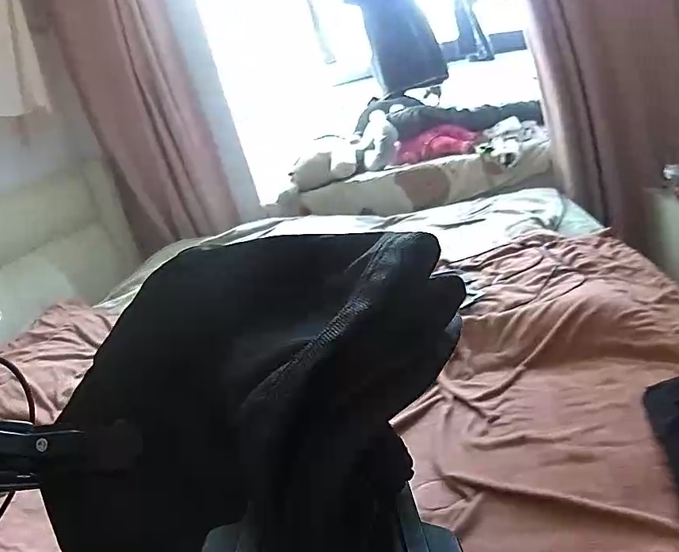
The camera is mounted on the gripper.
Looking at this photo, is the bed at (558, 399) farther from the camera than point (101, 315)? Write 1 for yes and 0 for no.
0

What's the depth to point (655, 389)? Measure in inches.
19 in

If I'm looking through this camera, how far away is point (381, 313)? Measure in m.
0.11 m

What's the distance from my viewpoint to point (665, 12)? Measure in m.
1.27 m

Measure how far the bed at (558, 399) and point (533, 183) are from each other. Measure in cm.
134 cm

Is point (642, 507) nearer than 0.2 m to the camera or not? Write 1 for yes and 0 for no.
0

